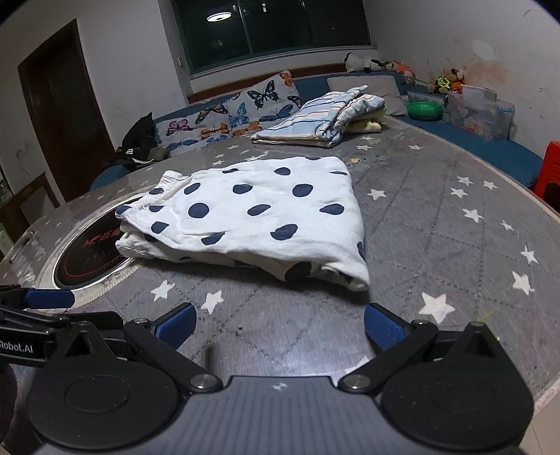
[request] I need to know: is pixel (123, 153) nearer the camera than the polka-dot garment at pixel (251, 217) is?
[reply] No.
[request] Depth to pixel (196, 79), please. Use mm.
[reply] That's 2163 millimeters.
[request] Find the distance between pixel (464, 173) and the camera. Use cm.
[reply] I'd estimate 27.6 centimeters.
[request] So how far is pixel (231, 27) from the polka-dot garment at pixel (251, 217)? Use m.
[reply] roughly 2.909 meters
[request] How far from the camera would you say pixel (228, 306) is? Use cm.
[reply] That's 19.2 centimeters.
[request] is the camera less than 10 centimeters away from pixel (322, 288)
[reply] No.
